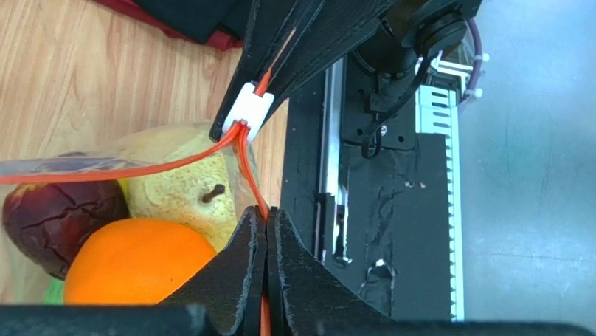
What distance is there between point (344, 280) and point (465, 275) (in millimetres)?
113

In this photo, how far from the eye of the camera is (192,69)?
0.42m

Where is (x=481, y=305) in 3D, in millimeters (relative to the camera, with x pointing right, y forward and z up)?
(159, 426, -119)

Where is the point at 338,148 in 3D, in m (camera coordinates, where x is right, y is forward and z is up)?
(0.035, 0.434, 0.018)

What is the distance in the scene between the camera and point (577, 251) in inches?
18.45

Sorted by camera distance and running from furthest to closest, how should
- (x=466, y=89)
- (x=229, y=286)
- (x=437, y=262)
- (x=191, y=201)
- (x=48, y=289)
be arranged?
(x=466, y=89), (x=437, y=262), (x=48, y=289), (x=191, y=201), (x=229, y=286)

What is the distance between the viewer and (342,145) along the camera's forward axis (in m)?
0.43

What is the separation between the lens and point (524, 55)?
0.52m

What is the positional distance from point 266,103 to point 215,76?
0.948 feet

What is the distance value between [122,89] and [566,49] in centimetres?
47.0

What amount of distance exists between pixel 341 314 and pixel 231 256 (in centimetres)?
3.5

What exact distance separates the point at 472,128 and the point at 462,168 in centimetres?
4.4

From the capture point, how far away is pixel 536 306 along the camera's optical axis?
1.446 ft

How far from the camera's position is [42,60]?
0.39 metres

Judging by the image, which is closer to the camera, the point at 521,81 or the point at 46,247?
the point at 46,247

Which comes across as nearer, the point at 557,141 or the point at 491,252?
the point at 491,252

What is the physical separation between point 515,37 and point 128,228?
467 mm

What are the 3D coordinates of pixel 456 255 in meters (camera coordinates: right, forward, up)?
(0.139, 0.433, -0.077)

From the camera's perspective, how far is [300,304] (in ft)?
0.26

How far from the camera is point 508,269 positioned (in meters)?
0.44

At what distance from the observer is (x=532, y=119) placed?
19.61 inches

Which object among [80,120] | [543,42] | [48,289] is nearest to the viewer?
[48,289]
